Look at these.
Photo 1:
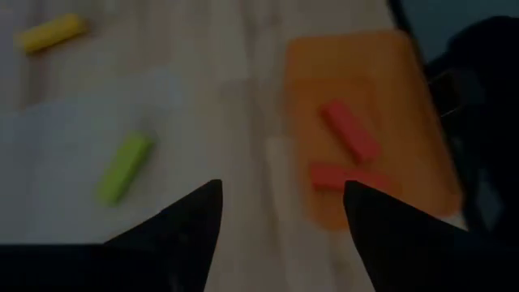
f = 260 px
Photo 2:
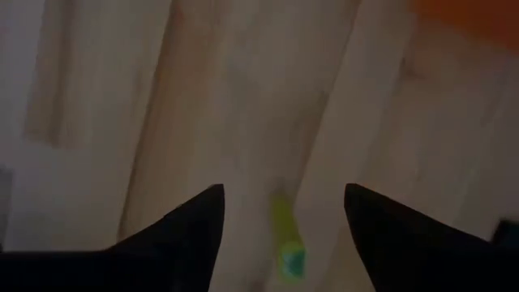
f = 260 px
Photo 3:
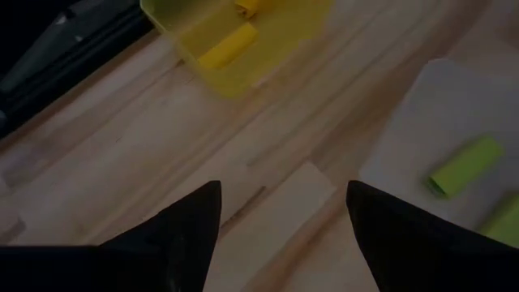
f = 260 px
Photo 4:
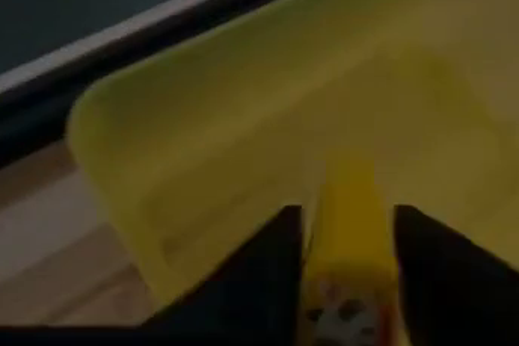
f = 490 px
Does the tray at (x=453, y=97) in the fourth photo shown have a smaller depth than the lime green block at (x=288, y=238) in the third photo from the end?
no

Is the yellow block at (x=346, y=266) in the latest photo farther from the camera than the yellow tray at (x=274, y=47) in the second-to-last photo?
no

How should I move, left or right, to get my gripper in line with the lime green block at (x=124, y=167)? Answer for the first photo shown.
left

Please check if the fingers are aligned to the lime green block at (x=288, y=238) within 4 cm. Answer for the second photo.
no

